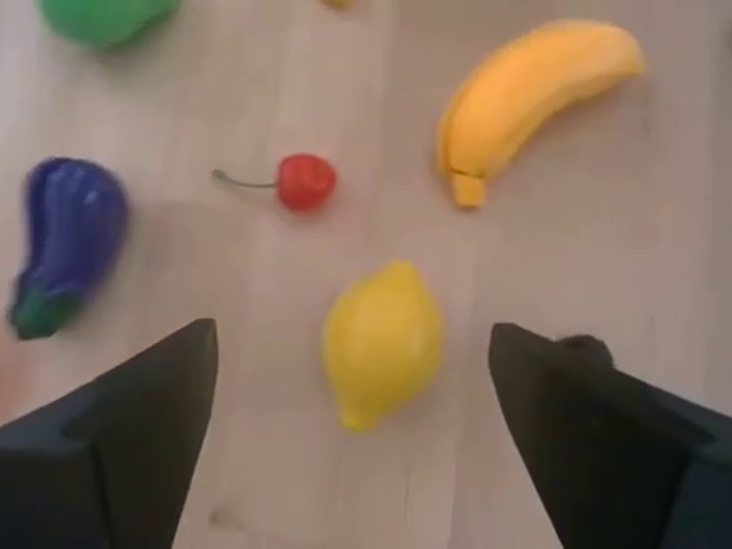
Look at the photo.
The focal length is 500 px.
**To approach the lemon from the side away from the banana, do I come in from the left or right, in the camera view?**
left

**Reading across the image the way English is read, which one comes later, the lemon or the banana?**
the banana

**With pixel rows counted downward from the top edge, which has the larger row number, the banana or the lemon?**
the lemon

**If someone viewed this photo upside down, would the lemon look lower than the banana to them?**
no

